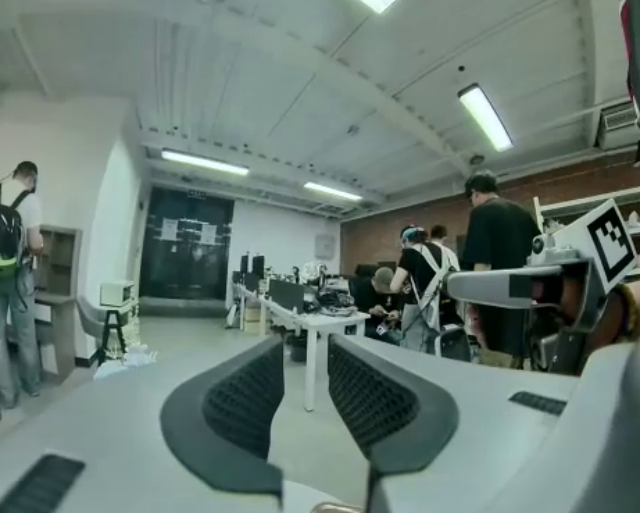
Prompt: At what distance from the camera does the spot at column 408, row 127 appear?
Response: 218.3cm

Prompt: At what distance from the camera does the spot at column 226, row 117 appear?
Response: 224.3cm

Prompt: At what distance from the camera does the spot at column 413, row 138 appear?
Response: 270.5cm

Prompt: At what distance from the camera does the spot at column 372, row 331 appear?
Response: 214.8cm

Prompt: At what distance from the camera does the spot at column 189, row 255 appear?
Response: 450.3cm

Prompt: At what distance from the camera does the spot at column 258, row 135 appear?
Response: 271.5cm

